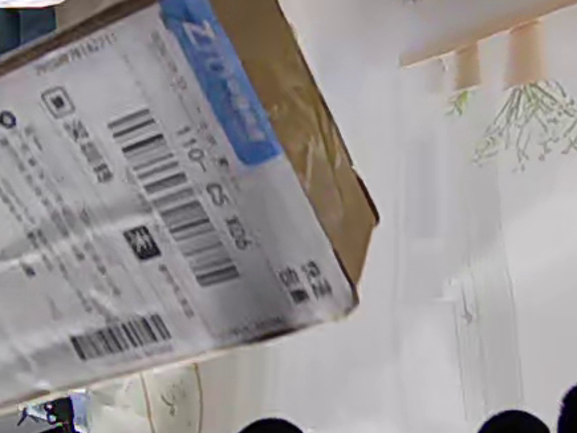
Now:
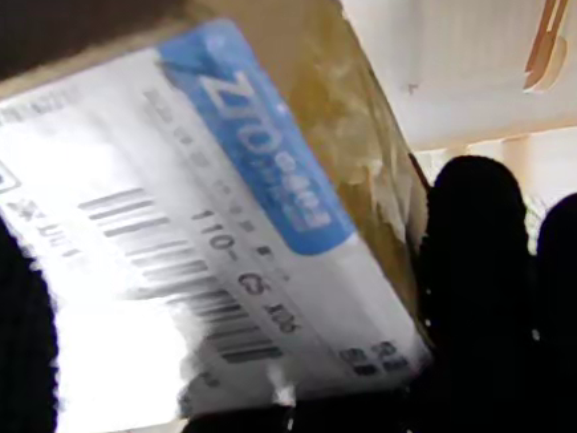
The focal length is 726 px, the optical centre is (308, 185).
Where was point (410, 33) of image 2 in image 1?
out of view
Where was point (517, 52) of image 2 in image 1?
out of view
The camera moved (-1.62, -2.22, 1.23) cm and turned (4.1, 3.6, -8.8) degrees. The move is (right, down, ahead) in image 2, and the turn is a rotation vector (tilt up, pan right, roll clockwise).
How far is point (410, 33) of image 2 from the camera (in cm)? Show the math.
Match in image 1: out of view, so can't triangulate
Depth by eye ≈ 68.1 cm
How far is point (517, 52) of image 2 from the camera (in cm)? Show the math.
Match in image 1: out of view, so can't triangulate
Depth by eye ≈ 60.3 cm
